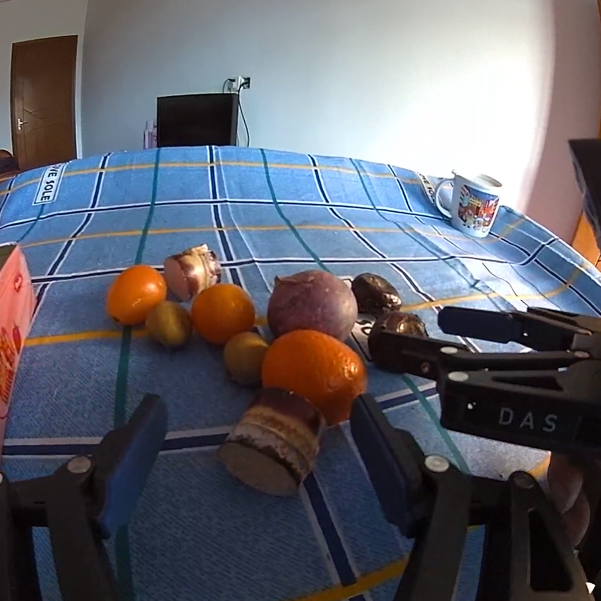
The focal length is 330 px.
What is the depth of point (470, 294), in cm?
26.1
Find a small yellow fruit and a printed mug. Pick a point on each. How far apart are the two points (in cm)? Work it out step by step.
Small yellow fruit: at (245, 351), depth ≈ 15.4 cm
Printed mug: at (472, 205), depth ≈ 41.1 cm
Offset across the image ≈ 39.5 cm
Depth offset = 41.1 − 15.4 = 25.7 cm
Distance = √(offset across the image² + depth offset²) = √(39.5² + 25.7²) = 47.1 cm
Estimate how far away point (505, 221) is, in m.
0.436
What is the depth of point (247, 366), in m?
0.152
